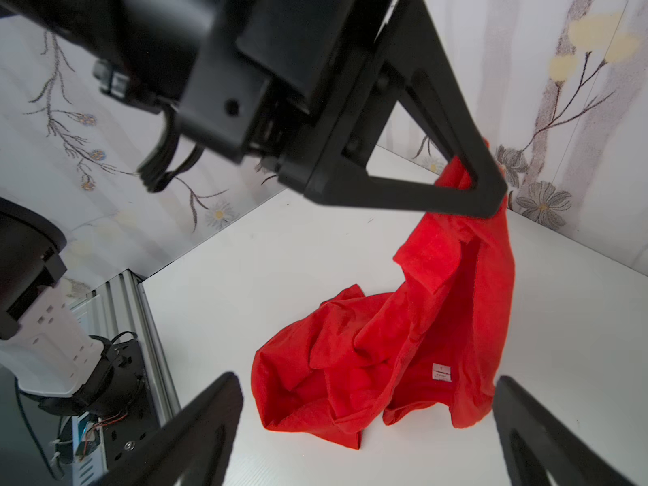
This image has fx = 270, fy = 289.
the red cloth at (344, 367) sideways distance from gripper - 0.8 inches left
